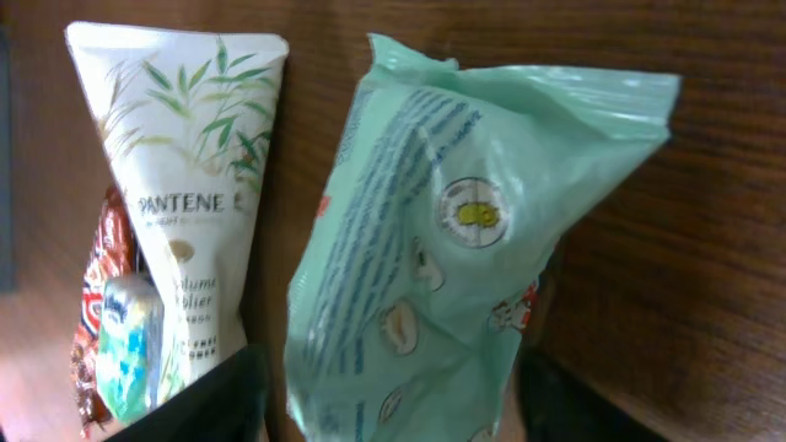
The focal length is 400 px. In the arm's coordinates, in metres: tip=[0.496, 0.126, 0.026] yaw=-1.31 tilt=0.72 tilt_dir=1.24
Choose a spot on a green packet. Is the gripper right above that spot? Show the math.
Green packet: at (486, 152)
Going straight down, the gripper lands at: (388, 365)
Error right in the picture ≈ 0.027 m
Error up in the picture ≈ 0.048 m
Picture right, in the arm's axes = (cos(yaw), sin(yaw)) = (cos(-1.31), sin(-1.31)) = (0.258, -0.966)
Picture up, in the arm's axes = (-sin(yaw), cos(yaw)) = (0.966, 0.258)
Move = error right × picture right + error up × picture up = 0.027 × (0.258, -0.966) + 0.048 × (0.966, 0.258) = (0.053, -0.014) m
New position = tip + move = (0.496, 0.126) + (0.053, -0.014) = (0.549, 0.112) m
Length of the move = √(0.053² + (-0.014)²) = 0.055 m
Lined up (within 0.02 m)? 0.055 ≥ 0.02, so no
